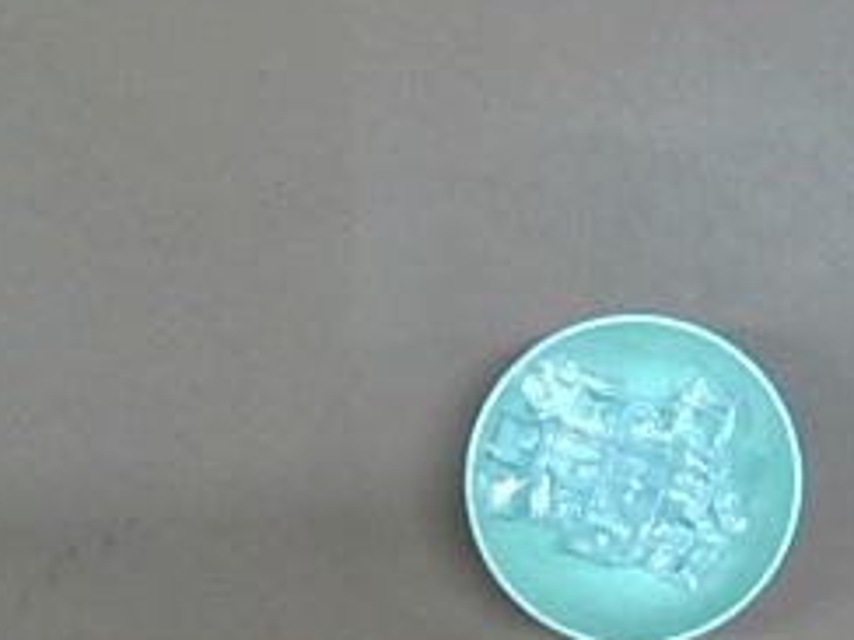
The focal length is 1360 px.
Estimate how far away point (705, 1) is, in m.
0.566
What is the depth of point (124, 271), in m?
0.579
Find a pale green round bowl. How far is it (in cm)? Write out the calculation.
Position in the image: (631, 473)
Edges: (463, 482), (803, 482)
Apparent size = 803 - 463 = 340 px
True size ≈ 13.9 cm
Depth = focal length × true size / apparent size = 1360 × 13.9 / 340 = 55.6 cm
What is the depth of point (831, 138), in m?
0.576
